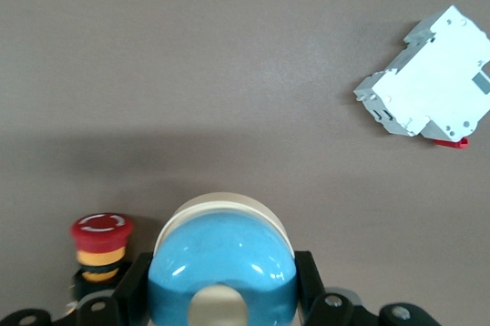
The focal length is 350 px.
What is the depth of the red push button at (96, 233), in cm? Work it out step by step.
True span ~ 3.7 cm
Opposite edges: (70, 233), (130, 233)
Apparent span = 130 - 70 = 60 px
Distance = focal length * true span / apparent span = 350 * 3.7 / 60 = 21.6 cm
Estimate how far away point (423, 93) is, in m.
0.221
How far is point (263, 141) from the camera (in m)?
0.252
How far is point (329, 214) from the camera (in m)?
0.259
